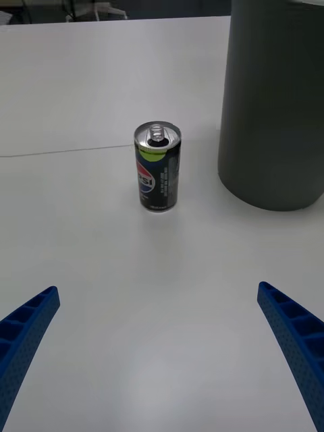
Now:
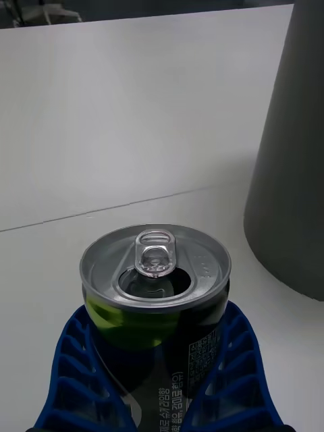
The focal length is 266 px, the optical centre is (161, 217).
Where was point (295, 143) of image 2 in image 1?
[232, 88]
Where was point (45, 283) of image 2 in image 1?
[81, 181]
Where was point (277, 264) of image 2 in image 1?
[232, 183]
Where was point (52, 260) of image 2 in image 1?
[88, 170]
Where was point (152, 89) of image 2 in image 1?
[175, 75]
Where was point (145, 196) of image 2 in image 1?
hidden
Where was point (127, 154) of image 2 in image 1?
[147, 115]
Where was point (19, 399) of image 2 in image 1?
[60, 232]
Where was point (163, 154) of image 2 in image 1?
[173, 118]
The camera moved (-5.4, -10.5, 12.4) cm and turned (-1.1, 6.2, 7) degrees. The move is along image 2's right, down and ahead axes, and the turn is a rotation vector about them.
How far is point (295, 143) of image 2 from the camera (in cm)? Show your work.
Same point in image 1: (232, 88)
Lens distortion: small
With the camera's turn undone = (232, 88) rotated by (1.1, -6.2, -7) degrees = (186, 78)
Shift in x = 186 - 295 = -109 px
Pixels from centre = 186 - 161 = 25 px
Depth = (focal length * move right - pixels from centre * move ahead) / shift = (266 * (-5.4) - 25 * 12.4) / (-109) = (-1436.4 - 310) / (-109) = -1746.4 / (-109) = 16.0 cm
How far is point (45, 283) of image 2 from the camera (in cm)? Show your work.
Same point in image 1: (81, 181)
Lens distortion: small
With the camera's turn undone = (81, 181) rotated by (1.1, -6.2, -7) degrees = (44, 186)
Shift in y = 186 - 283 = -97 px
Pixels from centre = 186 - 217 = -31 px
Depth = (focal length * move down - pixels from centre * move ahead) / shift = (266 * (-10.5) - (-31) * 12.4) / (-97) = (-2793 - (-384.4)) / (-97) = -2408.6 / (-97) = 24.8 cm
